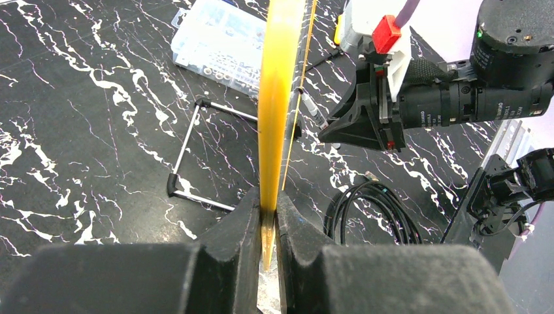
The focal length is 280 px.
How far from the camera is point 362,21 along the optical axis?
201mm

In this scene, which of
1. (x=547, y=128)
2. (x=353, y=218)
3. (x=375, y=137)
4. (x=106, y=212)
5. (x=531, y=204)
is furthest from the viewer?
(x=547, y=128)

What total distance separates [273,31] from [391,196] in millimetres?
473

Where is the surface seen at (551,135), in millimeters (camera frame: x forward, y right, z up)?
(711, 712, 63)

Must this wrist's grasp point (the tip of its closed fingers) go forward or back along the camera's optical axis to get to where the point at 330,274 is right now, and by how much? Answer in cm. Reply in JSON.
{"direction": "back", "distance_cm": 11.8}

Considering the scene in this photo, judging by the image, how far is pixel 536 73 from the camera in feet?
0.623

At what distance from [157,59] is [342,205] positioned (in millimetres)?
364

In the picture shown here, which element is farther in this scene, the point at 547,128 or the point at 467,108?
the point at 547,128

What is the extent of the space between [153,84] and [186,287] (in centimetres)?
43.6

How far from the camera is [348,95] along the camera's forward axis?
30.3cm

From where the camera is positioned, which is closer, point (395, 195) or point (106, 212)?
point (106, 212)

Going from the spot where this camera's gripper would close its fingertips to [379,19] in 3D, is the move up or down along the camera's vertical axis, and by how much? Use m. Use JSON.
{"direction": "up", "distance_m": 0.119}

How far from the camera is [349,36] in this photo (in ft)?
0.688

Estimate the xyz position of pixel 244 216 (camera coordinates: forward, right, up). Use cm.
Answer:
(10.1, -1.0, -2.0)

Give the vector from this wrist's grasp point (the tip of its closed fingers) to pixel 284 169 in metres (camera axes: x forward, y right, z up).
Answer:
(0.280, 0.022, 0.004)

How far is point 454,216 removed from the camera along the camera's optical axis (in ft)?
1.725

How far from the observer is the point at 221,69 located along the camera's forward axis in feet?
1.421

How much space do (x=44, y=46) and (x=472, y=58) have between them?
49.5 cm

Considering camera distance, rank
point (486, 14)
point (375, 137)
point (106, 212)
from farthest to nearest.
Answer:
point (106, 212)
point (375, 137)
point (486, 14)

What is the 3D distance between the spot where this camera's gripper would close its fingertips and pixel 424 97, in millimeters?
181

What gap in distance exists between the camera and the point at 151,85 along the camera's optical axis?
0.413 metres

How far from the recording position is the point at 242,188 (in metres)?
0.400

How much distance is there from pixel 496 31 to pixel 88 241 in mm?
408

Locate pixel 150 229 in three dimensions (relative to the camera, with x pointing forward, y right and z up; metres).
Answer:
(0.339, -0.146, -0.084)

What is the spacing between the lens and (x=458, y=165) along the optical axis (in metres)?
0.586

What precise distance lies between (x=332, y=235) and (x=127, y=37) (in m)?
0.429

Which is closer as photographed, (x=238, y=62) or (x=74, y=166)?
(x=74, y=166)
